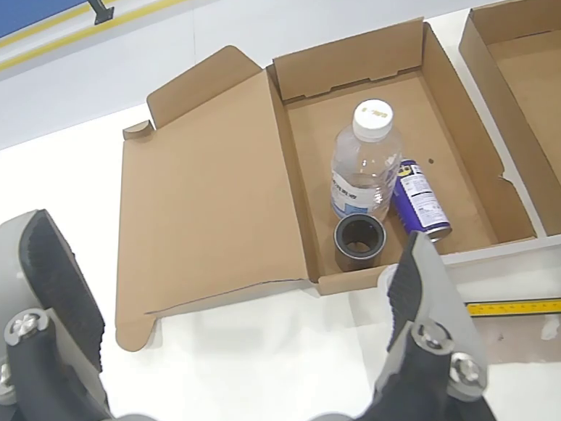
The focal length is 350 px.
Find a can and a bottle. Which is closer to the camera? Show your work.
Can: at (415, 203), depth ~ 37.4 cm
Bottle: at (367, 155), depth ~ 29.6 cm
Comparison: 29.6 < 37.4
Answer: bottle
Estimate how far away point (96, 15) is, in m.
2.339
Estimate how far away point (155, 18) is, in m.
2.146
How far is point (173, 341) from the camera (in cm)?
43.4
